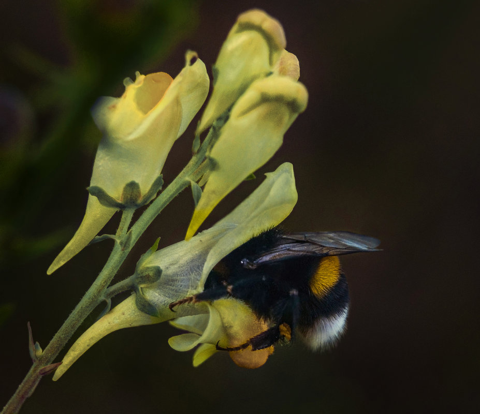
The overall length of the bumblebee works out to 0.8 inches.
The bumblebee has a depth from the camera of 3.2 inches.
